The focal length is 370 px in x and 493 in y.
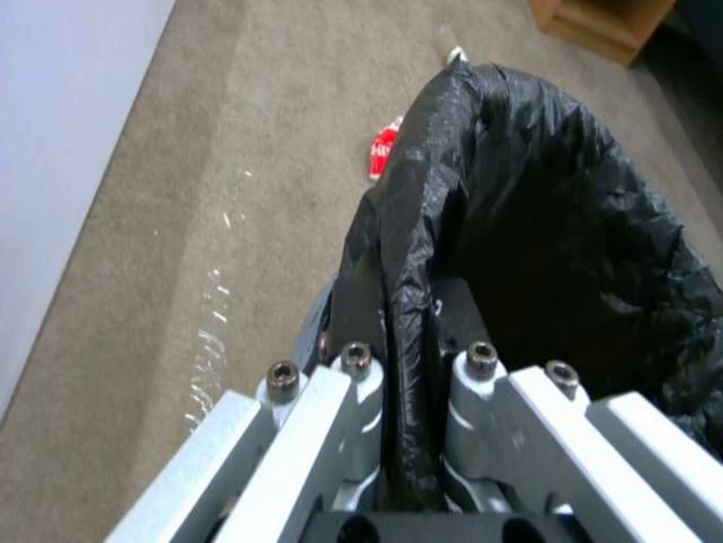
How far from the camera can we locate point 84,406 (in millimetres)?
446

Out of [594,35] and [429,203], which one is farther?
[594,35]

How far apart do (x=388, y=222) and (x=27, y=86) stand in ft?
1.554

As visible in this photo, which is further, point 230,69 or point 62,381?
point 230,69

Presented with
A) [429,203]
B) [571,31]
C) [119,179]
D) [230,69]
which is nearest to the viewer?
[429,203]

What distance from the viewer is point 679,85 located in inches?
57.46

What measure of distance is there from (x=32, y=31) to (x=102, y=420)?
0.334 m

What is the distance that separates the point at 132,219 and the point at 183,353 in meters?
0.189

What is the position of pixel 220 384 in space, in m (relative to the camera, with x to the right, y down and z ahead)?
(-0.193, 0.114, 0.503)

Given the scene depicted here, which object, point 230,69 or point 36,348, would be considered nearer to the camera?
point 36,348

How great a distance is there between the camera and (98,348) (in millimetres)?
476

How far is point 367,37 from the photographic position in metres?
0.965

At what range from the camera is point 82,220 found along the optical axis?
1.716ft

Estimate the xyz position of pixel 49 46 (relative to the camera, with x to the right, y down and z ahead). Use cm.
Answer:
(-35.6, -19.3, 41.6)

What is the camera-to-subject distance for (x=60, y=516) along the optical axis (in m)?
0.398

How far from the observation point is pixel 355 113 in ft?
2.705

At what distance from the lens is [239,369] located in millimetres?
520

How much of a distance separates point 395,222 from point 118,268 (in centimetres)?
54.2

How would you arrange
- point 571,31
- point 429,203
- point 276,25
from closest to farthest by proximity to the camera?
point 429,203, point 276,25, point 571,31

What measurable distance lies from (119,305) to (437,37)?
0.966 meters

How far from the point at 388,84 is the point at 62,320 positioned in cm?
73.9

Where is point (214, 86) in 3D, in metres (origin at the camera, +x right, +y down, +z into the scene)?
(-0.294, -0.278, 0.730)

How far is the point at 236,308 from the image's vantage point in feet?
1.821
